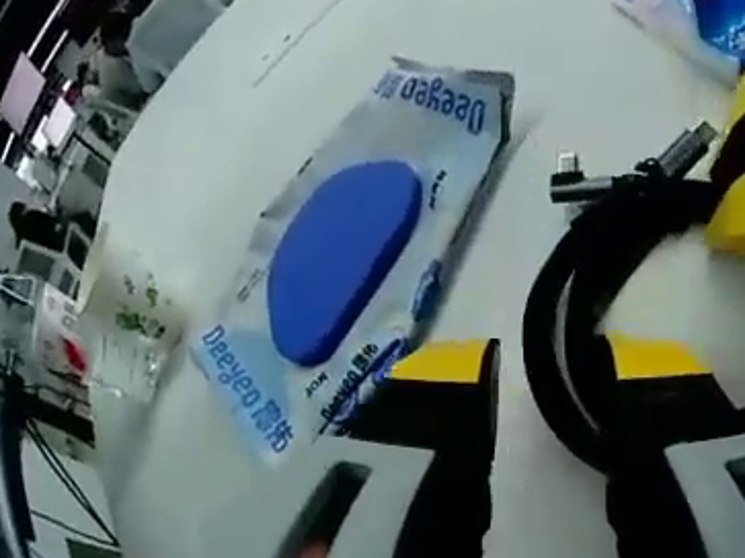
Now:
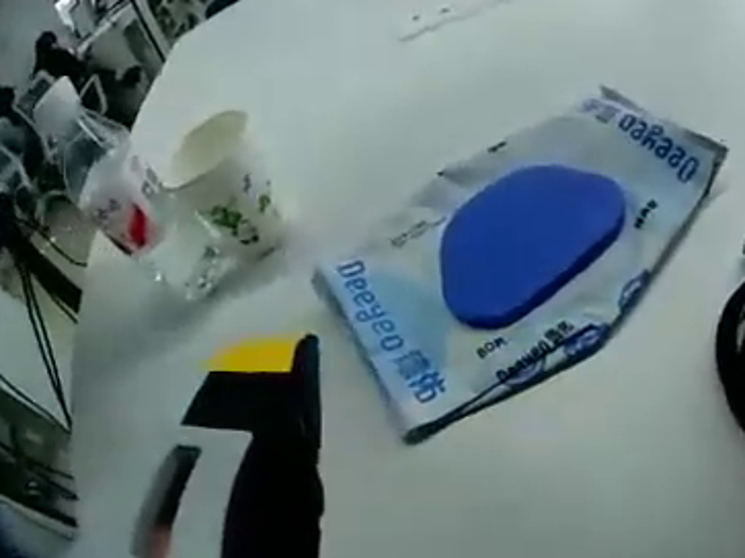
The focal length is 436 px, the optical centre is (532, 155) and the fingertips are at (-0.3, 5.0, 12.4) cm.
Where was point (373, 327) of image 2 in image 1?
[233, 386]
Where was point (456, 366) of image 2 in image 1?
[297, 410]
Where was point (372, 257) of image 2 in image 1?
[228, 318]
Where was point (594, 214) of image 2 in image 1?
[387, 208]
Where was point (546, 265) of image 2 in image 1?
[350, 282]
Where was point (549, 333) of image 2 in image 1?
[356, 360]
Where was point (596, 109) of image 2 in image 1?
[384, 86]
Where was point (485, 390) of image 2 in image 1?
[320, 431]
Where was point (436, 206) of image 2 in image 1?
[262, 249]
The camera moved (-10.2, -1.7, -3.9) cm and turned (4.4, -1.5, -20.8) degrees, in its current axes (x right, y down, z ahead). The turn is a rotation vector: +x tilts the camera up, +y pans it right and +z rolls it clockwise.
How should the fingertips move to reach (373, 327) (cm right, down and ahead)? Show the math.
In image 1: (233, 386)
Lens distortion: too large to triangulate
Depth ≈ 19.5 cm
Right of the camera ≈ -8.0 cm
Down from the camera ≈ 8.6 cm
Offset = (right, down, depth) − fingertips = (-8.0, 8.6, 19.5) − (-0.3, 5.0, 12.4) = (-7.7, 3.6, 7.1) cm
Between the fingers? no
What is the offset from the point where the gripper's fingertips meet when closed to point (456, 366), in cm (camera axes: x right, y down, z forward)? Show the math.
In image 1: (297, 410)
Lens distortion: too large to triangulate
Depth ≈ 18.4 cm
Right of the camera ≈ -3.6 cm
Down from the camera ≈ 9.8 cm
Offset = (right, down, depth) − fingertips = (-3.6, 9.8, 18.4) − (-0.3, 5.0, 12.4) = (-3.3, 4.8, 6.0) cm
Between the fingers? no
